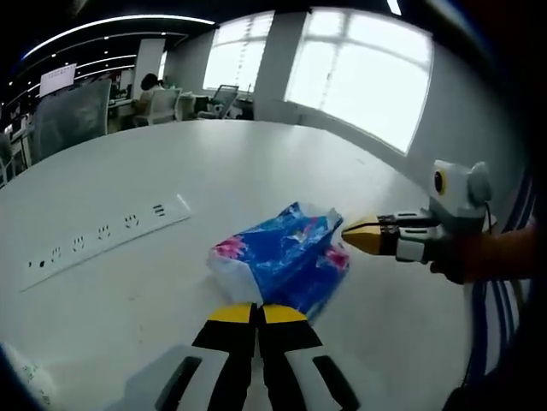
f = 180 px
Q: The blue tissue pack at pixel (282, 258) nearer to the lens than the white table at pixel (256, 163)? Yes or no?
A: yes
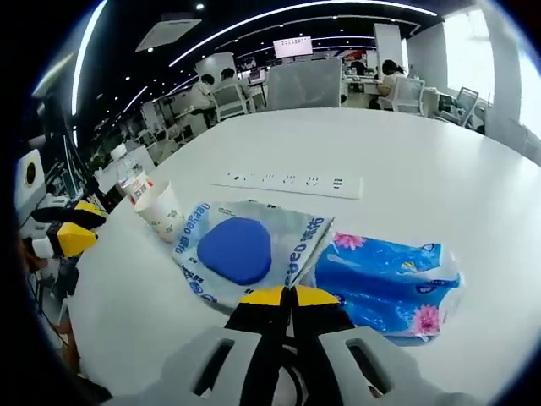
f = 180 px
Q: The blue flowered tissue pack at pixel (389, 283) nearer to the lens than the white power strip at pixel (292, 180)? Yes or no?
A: yes
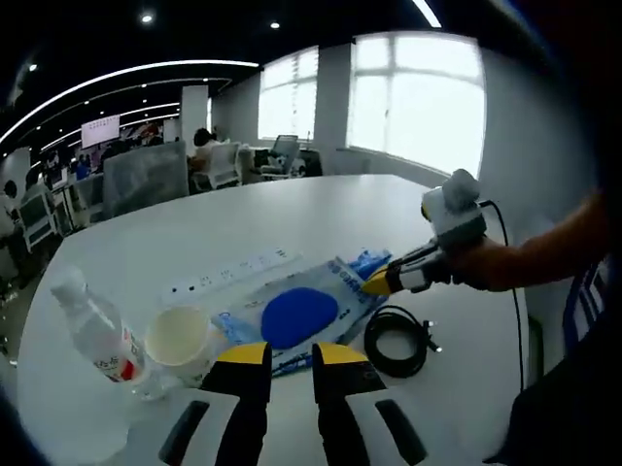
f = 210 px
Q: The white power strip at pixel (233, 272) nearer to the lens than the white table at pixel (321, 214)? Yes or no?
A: yes
